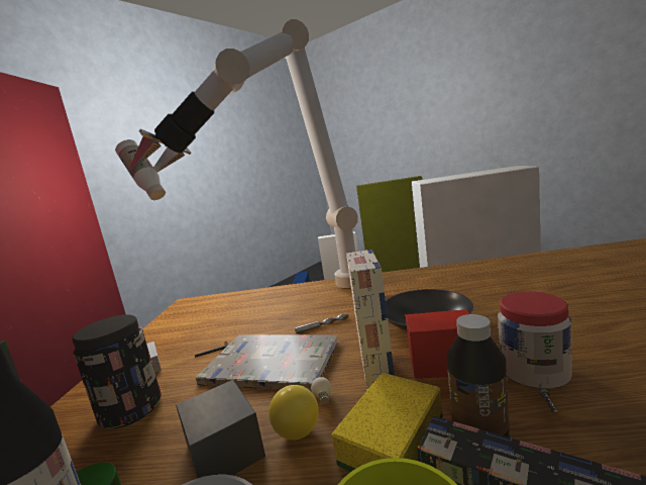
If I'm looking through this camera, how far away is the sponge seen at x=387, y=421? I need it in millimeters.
Approximately 353 millimetres.
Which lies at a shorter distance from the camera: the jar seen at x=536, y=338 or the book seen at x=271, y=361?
The jar is closer.
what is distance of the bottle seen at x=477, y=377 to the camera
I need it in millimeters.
329 millimetres.
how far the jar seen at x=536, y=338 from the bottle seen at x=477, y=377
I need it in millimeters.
About 122 millimetres.
